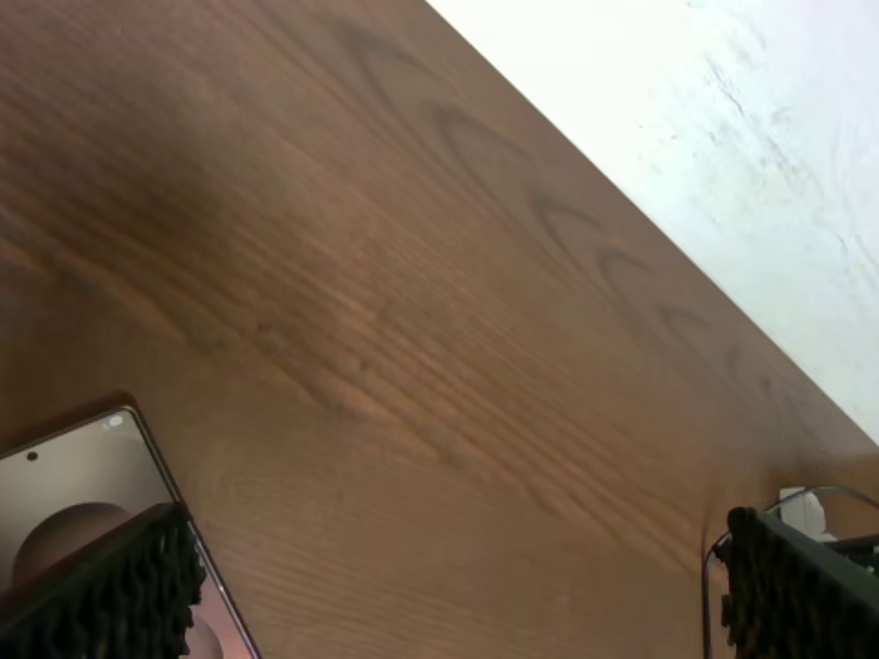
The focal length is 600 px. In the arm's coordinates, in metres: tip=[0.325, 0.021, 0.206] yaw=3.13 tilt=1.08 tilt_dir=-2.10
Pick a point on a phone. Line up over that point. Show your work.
Phone: pixel (22, 506)
Where the gripper would land: (115, 568)
Offset right in the picture ~ -0.038 m
Offset up in the picture ~ 0.020 m
Picture right, in the arm's axes = (cos(yaw), sin(yaw)) = (cos(3.13), sin(3.13)) = (-1.000, 0.012)
Picture up, in the arm's axes = (-sin(yaw), cos(yaw)) = (-0.012, -1.000)
Move = offset right * picture right + offset up * picture up = -0.038 * (-1.000, 0.012) + 0.020 * (-0.012, -1.000) = (0.038, -0.020) m
New position = tip + move = (0.325, 0.021) + (0.038, -0.020) = (0.363, 0.001) m
Distance to move = sqrt(0.038**2 + (-0.020)**2) = 0.043 m
Lined up already (within 0.02 m)? 0.043 >= 0.02, so no
